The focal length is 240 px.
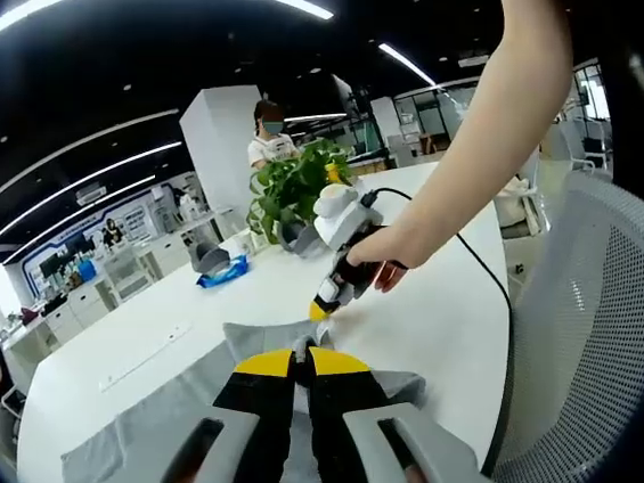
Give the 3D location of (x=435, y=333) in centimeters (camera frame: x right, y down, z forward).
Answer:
(15.1, 12.1, 27.6)

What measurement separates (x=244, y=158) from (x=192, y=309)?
3172 millimetres

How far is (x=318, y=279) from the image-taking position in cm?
52.0

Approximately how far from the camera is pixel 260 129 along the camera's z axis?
1.591 m

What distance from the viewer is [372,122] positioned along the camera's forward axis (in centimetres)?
186.8

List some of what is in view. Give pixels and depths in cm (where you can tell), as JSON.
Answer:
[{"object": "white table", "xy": [433, 303], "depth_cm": 33.1}, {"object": "mesh chair", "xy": [594, 338]}, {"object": "grey towel", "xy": [160, 418], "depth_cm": 22.2}, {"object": "cable", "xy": [484, 269]}, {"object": "potted plant", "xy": [296, 189], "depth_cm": 67.8}, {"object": "blue packet", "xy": [222, 269], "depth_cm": 67.3}]

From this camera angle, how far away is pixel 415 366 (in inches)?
9.50

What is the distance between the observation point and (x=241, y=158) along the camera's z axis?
3251mm

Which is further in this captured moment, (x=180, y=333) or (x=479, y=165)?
(x=180, y=333)

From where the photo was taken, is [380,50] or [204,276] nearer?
[204,276]

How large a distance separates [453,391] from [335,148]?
2.400 ft

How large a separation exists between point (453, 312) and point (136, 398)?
0.547m

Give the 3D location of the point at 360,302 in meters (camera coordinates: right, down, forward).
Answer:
(0.066, 0.104, 0.398)

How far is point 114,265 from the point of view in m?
1.964

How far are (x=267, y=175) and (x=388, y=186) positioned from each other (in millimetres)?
673

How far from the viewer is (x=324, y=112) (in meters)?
4.794

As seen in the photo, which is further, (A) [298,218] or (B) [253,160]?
(B) [253,160]

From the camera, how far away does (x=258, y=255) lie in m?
0.807
